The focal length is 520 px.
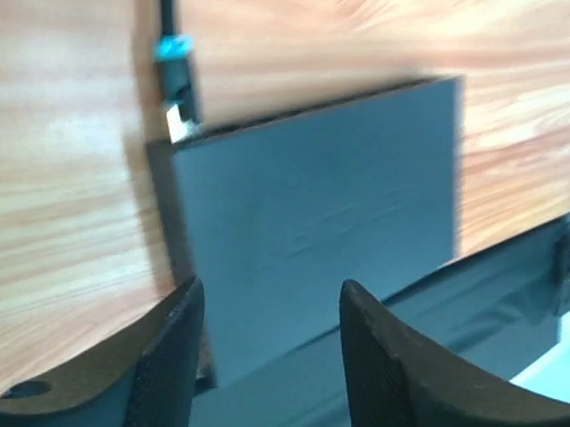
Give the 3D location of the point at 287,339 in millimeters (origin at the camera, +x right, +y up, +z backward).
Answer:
(1, -54, -223)

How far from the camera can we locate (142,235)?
199mm

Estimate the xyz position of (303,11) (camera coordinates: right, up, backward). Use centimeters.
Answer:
(0.8, 8.6, -22.2)

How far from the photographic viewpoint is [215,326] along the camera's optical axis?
19.8 cm

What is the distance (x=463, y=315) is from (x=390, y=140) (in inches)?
6.70

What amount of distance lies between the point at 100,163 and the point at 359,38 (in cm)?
13.4

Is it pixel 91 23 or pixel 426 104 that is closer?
pixel 91 23

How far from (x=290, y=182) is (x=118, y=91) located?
0.236ft

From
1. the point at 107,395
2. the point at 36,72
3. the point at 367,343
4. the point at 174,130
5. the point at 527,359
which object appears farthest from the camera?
the point at 527,359

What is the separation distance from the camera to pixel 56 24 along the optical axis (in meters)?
0.165

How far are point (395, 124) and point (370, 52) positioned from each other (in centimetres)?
4.1

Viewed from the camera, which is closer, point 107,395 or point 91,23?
point 107,395

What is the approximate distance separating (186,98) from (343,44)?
0.094 metres

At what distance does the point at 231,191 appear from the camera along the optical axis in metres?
0.190

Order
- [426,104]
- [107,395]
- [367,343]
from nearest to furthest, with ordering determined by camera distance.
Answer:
1. [107,395]
2. [367,343]
3. [426,104]

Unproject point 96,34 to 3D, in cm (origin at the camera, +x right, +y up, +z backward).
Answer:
(-6.3, 6.0, -17.3)

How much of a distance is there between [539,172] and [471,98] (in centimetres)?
11.0

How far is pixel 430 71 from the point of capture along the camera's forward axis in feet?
0.921

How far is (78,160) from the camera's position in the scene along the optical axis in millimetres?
178

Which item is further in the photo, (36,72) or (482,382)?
(36,72)

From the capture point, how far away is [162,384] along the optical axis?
94 millimetres

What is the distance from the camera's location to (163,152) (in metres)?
0.179

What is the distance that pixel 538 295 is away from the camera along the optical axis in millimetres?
411
